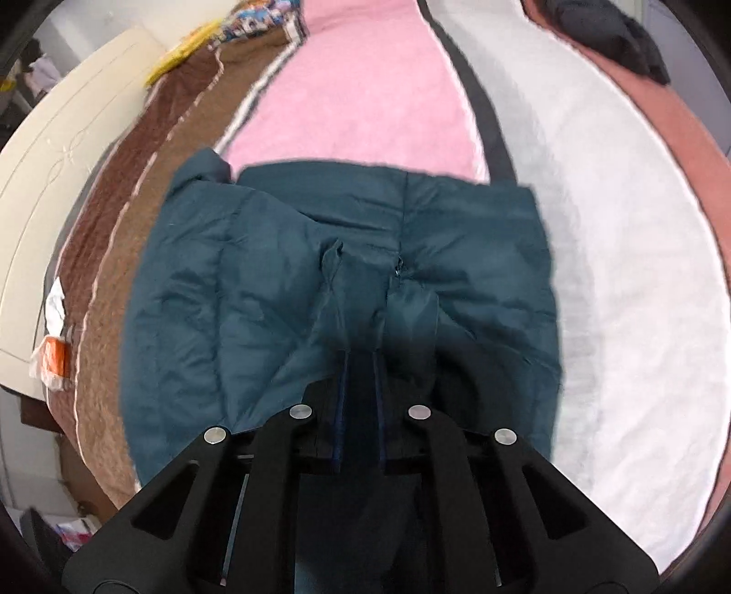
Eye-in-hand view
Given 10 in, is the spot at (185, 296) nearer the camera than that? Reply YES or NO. YES
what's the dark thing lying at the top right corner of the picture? a bunched-up dark cloth or garment
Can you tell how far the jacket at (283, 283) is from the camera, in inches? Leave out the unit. 5.8
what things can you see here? puffy jacket, striped blanket, dark bundled cloth, cream headboard or panel, crumpled wrappers, gripper
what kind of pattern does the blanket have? wide stripes in different colors
